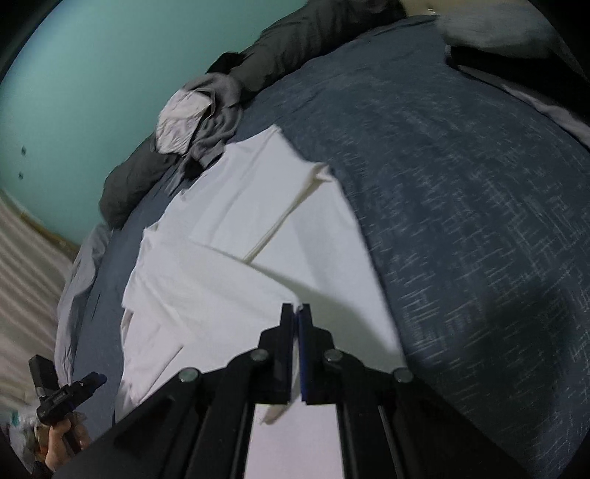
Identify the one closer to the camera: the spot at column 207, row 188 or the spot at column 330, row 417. The spot at column 330, row 417
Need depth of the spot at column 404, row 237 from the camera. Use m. Around 0.153 meters
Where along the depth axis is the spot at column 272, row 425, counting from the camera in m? Around 0.131 meters
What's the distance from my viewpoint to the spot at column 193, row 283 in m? Around 0.267 meters
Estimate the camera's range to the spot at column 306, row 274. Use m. Around 0.184 meters
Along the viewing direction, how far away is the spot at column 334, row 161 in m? Around 0.248 meters
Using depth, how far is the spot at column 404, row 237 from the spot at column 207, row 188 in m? Around 0.399 meters
